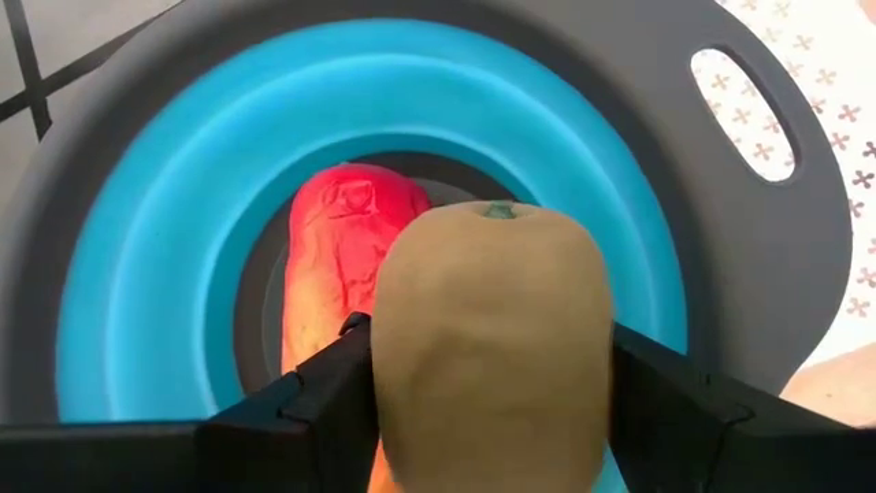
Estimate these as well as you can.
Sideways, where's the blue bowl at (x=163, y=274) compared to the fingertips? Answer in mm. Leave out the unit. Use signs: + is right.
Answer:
-110
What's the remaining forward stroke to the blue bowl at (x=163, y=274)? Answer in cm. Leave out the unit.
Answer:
4.9
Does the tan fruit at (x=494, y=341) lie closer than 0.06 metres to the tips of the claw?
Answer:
yes
